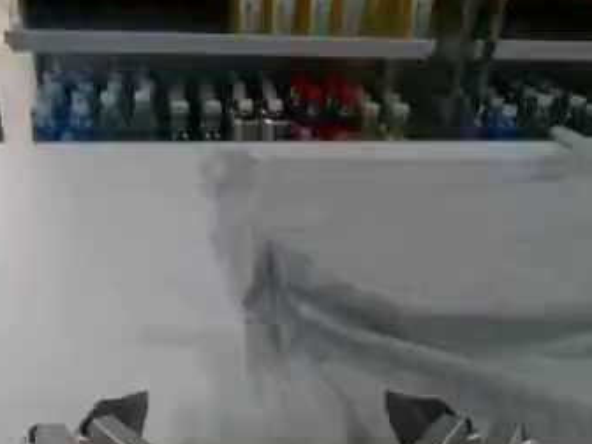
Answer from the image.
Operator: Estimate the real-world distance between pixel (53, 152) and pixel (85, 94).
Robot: ~87.5 centimeters
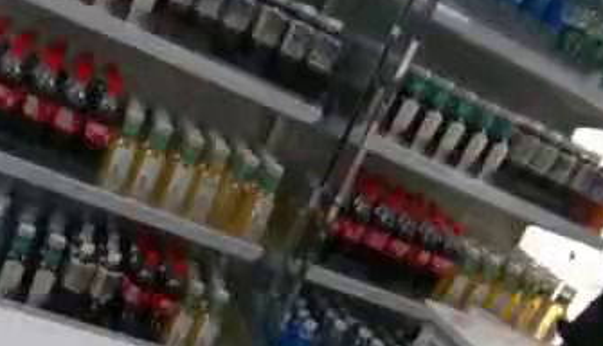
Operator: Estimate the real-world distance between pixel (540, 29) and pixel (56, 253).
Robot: ~133.3 centimeters
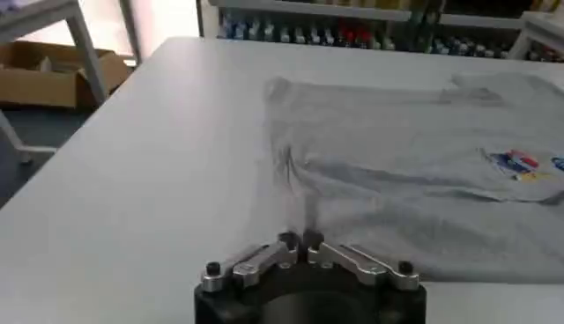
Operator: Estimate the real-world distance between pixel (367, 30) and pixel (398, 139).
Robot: ~123.5 centimeters
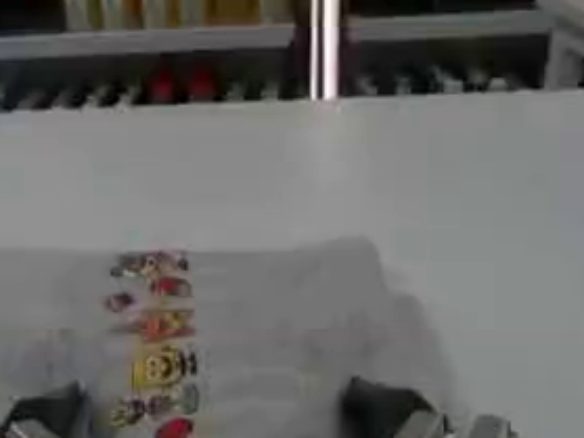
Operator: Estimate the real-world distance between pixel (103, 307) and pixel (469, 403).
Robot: ~15.2 centimeters
